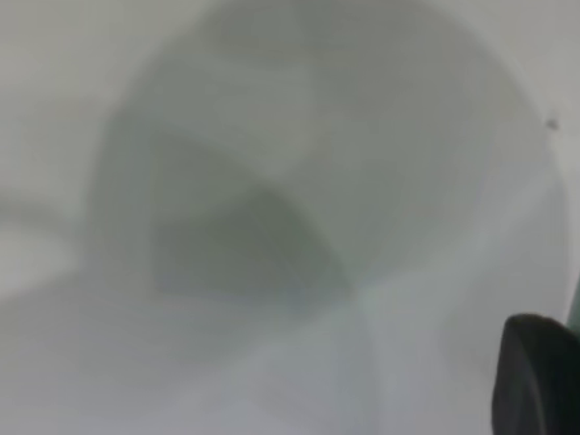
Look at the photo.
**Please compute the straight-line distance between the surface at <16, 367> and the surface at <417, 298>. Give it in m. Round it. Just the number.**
0.15

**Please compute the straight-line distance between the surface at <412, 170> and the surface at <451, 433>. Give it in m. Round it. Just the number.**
0.10

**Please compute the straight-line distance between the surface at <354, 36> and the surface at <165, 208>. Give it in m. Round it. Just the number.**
0.10

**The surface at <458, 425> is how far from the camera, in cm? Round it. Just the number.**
31

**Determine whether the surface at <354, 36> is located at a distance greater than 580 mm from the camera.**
No.

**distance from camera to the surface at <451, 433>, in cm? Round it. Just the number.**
31

